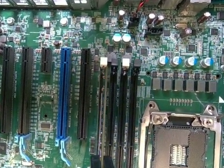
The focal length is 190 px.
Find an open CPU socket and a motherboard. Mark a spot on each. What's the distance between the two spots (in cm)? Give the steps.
Open CPU socket: pixel (177, 155), depth ≈ 18.6 cm
Motherboard: pixel (53, 30), depth ≈ 20.0 cm
Gap across the image ≈ 17.9 cm
Depth gap = 20.0 - 18.6 = 1.4 cm
Distance = √(gap across the image² + depth gap²) = √(17.9² + 1.4²) = 18.0 cm
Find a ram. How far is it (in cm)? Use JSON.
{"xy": [101, 117], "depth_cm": 19.2}
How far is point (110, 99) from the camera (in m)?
0.191
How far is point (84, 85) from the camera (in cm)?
19.1
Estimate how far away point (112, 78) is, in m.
0.189
